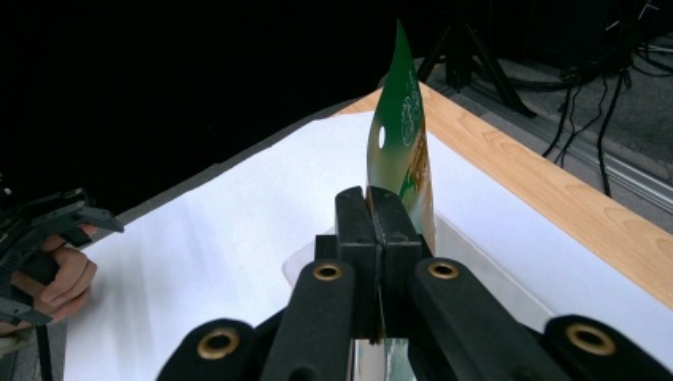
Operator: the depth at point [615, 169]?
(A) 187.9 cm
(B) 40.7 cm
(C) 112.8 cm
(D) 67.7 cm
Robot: C
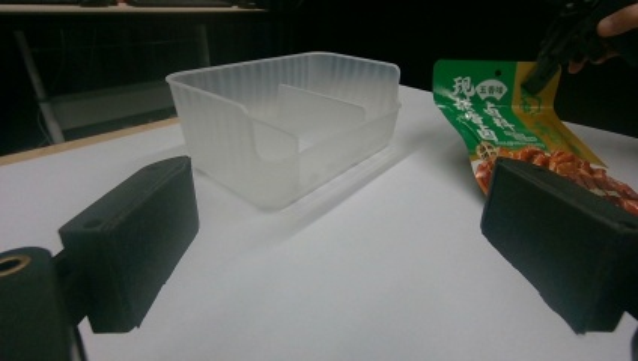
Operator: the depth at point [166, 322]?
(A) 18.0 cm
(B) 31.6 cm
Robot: A
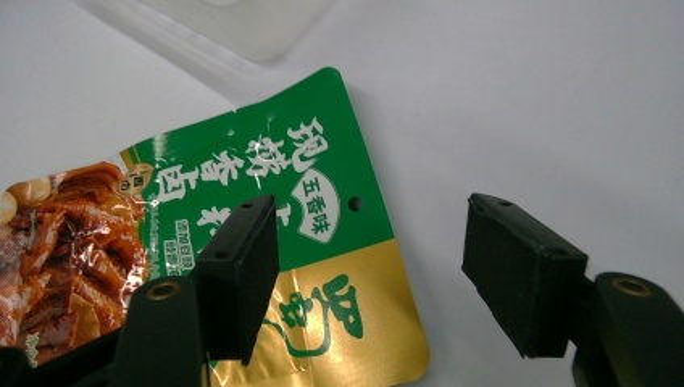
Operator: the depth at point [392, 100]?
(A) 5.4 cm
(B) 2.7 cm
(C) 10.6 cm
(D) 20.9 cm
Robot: D
